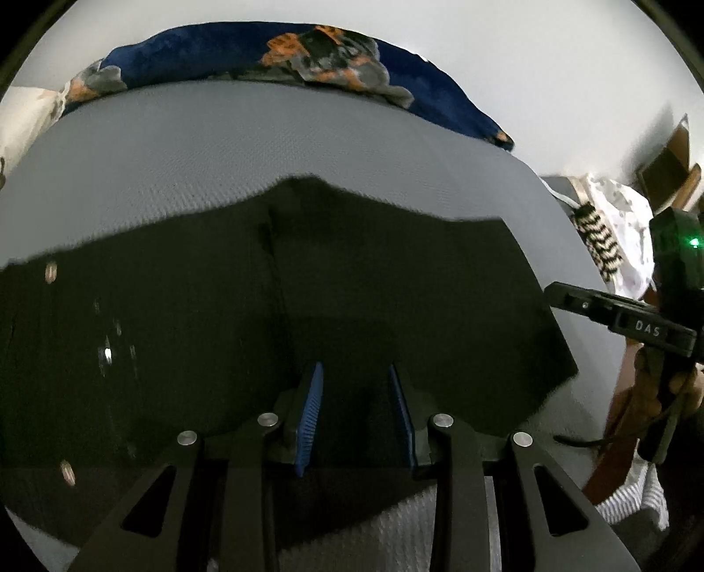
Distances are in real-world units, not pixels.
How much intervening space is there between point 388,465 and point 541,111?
36.61 inches

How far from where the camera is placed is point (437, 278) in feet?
0.696

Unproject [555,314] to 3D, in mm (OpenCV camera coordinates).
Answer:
(265, 22, 282)

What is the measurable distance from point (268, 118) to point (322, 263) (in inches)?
9.16

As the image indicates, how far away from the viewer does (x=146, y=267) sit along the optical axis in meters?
0.137

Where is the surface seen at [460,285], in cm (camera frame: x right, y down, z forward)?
(9.2, -1.0, 21.7)

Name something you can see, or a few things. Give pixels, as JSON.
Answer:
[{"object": "grey mesh-textured bed", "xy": [219, 167]}]

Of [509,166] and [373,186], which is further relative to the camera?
[509,166]

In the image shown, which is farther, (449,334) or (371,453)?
(449,334)

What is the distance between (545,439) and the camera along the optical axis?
0.591ft

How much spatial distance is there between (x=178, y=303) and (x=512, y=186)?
569mm

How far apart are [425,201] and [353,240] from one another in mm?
129

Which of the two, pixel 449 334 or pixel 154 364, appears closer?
pixel 154 364

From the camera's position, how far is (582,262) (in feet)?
1.439

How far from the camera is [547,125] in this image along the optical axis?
55.3 centimetres

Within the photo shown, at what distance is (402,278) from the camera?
0.199 meters

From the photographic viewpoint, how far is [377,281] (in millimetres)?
190

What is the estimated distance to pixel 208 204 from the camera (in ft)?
0.596
